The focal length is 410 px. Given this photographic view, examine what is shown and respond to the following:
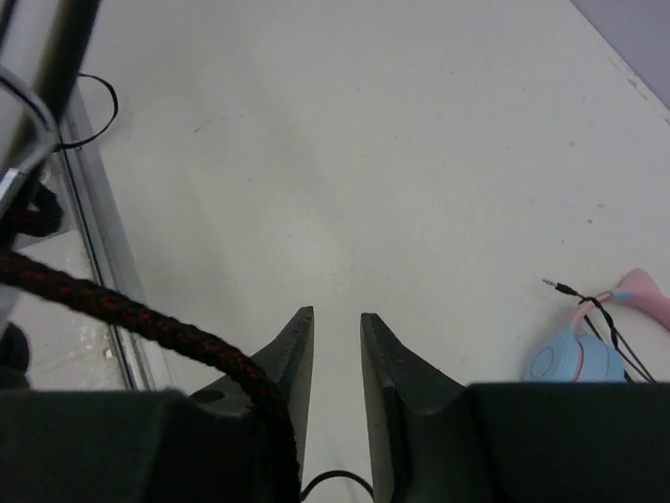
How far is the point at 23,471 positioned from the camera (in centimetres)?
3.0

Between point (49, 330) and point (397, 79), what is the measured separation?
0.491 metres

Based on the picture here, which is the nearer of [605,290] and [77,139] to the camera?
[605,290]

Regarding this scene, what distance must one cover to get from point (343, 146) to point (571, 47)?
366mm

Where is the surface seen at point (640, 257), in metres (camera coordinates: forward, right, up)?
(0.462, 0.340, -0.003)

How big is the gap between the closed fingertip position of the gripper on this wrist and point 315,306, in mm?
278

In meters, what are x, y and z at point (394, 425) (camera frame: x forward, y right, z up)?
(0.075, 0.010, -0.031)

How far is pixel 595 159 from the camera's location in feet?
1.662

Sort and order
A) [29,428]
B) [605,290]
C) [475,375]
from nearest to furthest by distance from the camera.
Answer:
1. [29,428]
2. [475,375]
3. [605,290]

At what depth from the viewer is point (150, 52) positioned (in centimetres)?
53.4

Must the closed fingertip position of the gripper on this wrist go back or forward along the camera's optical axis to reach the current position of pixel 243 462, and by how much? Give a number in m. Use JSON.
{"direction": "back", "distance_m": 0.095}

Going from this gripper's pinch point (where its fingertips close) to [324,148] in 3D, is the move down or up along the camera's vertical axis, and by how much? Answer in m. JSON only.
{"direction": "up", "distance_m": 0.151}

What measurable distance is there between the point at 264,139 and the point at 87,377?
31.4 cm

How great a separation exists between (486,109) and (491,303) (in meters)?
0.257

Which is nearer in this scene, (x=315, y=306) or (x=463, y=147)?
(x=315, y=306)

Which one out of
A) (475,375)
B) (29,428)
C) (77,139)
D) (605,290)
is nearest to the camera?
(29,428)

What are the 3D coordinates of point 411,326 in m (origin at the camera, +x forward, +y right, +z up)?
(0.422, 0.073, -0.074)

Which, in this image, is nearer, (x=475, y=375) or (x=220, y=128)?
(x=475, y=375)

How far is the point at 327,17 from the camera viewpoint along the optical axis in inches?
22.48

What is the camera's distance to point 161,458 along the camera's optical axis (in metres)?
0.037

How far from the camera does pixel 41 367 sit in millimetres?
386

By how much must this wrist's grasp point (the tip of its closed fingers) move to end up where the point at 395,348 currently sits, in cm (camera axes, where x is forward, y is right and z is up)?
(-4.4, 1.6, 0.0)

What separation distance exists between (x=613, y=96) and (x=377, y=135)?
1.081ft

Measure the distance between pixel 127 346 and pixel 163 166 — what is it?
20.7 centimetres

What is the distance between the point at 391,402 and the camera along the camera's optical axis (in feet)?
0.258

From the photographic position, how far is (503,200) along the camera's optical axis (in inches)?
18.90

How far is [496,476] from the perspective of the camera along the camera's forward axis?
0.036 metres
